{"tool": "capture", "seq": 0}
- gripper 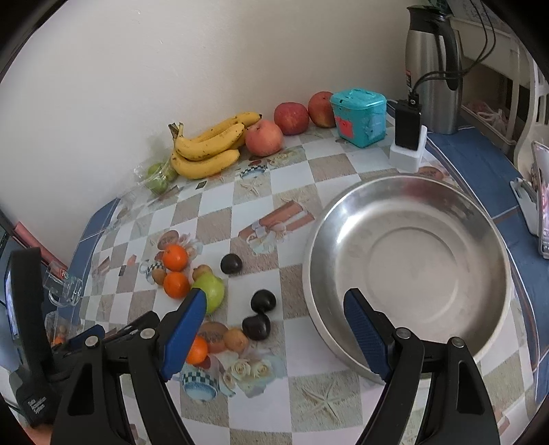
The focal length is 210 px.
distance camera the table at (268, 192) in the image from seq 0 About 0.319 m.
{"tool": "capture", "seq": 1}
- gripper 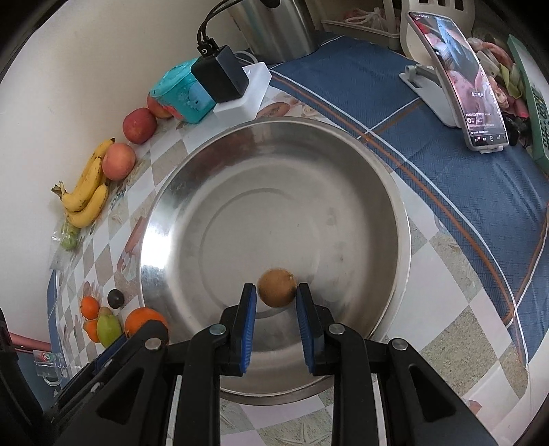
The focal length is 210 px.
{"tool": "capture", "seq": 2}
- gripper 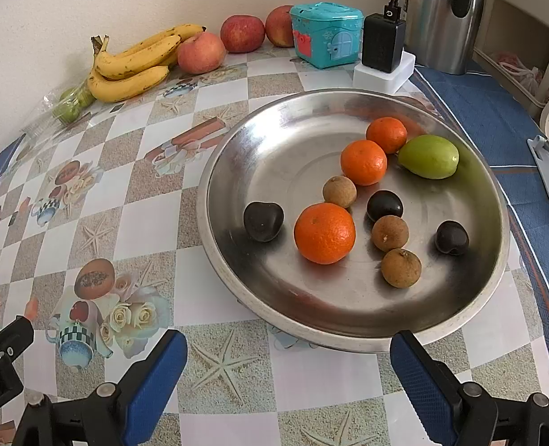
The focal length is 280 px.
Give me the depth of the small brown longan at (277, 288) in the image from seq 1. About 0.123 m.
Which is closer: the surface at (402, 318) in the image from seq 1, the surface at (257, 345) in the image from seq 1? The surface at (402, 318) in the image from seq 1.
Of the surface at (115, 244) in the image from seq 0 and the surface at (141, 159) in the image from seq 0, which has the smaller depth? The surface at (115, 244) in the image from seq 0.
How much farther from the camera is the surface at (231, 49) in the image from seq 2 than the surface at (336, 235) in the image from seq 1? 0.229 m.
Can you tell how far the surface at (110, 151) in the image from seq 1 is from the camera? About 0.270 m.
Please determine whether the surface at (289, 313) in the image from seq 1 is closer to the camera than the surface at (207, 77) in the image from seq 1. Yes.
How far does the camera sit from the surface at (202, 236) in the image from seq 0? About 0.314 m.
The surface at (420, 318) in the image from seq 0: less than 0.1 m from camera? No.
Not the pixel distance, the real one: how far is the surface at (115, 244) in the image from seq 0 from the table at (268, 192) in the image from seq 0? About 0.391 m.
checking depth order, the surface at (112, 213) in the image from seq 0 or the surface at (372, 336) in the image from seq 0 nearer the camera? The surface at (372, 336) in the image from seq 0.
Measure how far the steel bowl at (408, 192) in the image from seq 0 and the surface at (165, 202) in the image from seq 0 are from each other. About 0.445 m.
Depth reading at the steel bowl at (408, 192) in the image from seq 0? About 0.219 m.
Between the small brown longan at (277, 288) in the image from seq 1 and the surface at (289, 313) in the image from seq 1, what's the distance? About 0.039 m.
